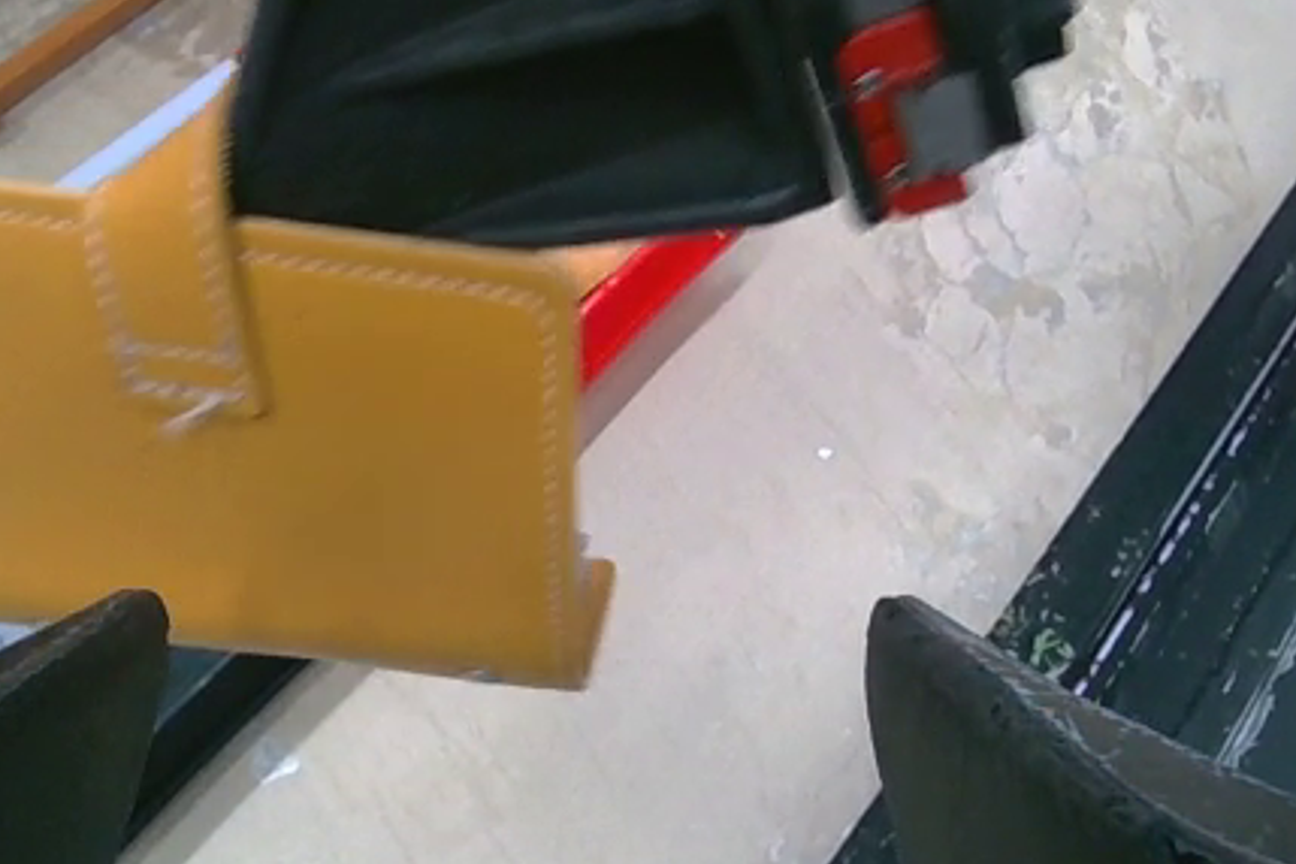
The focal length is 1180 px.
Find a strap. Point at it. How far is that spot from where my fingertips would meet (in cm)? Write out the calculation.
Where the fingertips would meet: pixel (517, 625), depth ≈ 14.8 cm
Strap: pixel (161, 252), depth ≈ 14.5 cm
Ahead = object depth - fingertip depth = 14.5 - 14.8 = -0.3 cm
Right of the fingertips ≈ -4.4 cm
Down from the fingertips ≈ -4.6 cm
Straight-line distance = sqrt(ahead^2 + right^2 + down^2) = sqrt((-0.3)^2 + (-4.4)^2 + (-4.6)^2) = 6.4 cm
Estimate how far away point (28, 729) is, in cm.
11.0
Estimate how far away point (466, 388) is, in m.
0.149
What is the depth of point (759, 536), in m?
0.483
